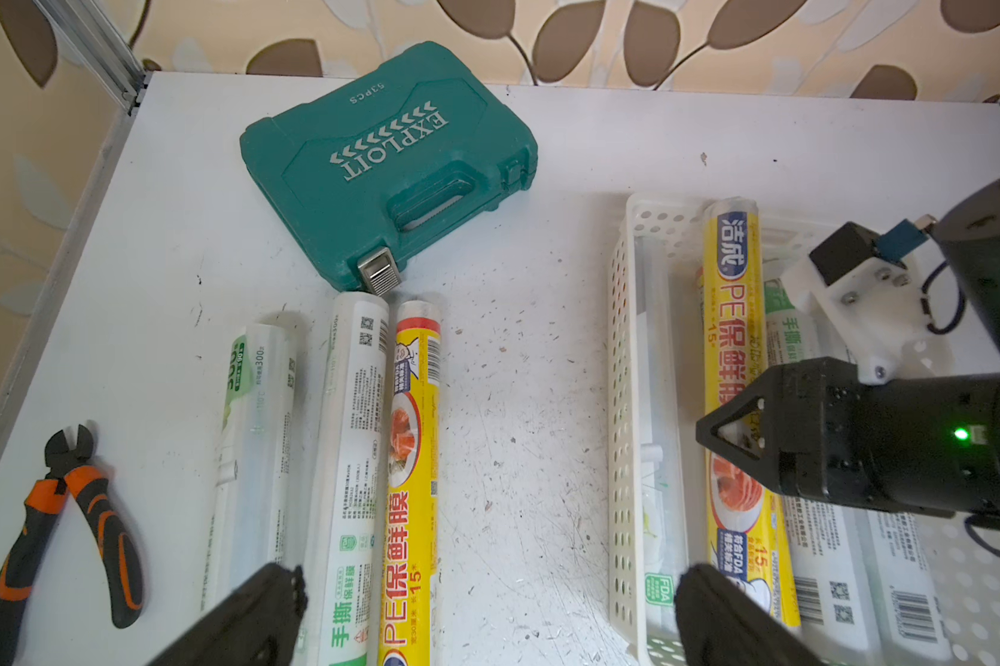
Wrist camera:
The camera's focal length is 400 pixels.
**Moving sideways at a steady speed, the barcode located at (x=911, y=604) would exit the picture quickest by heading which way, left or right?**
right

**To approach the barcode from its side facing away from the gripper, should you come in from the right or left, in the camera's view?**
right

